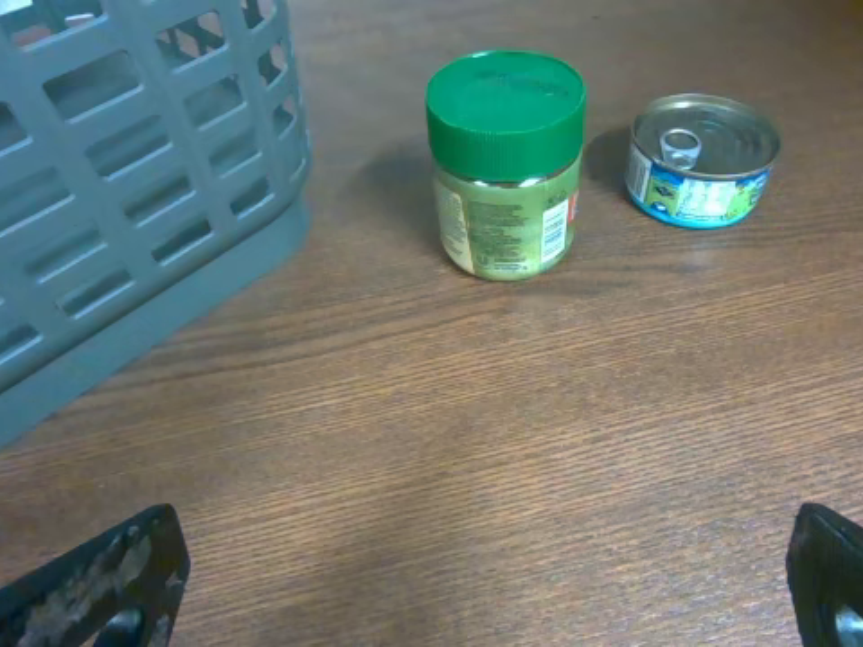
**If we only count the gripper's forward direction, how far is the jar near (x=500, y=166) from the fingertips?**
About 163 millimeters

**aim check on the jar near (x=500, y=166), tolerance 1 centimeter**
No

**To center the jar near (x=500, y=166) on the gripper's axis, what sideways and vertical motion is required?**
Right: 3 millimeters, then up: 31 millimeters

